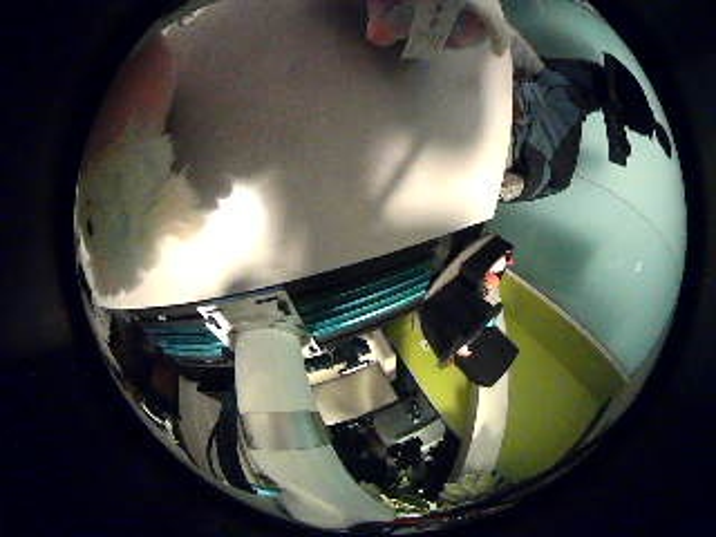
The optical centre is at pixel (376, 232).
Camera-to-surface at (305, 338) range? Approx. 21.1 centimeters
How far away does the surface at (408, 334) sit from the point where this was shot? Approx. 163.6 centimeters
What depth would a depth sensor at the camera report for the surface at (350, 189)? Approx. 12.1 centimeters
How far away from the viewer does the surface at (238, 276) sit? Approx. 10.6 centimeters
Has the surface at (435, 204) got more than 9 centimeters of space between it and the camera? Yes
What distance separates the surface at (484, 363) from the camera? Approx. 61.3 centimeters
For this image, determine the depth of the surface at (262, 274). Approx. 11.6 centimeters
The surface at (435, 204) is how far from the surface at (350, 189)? Approx. 9.3 centimeters
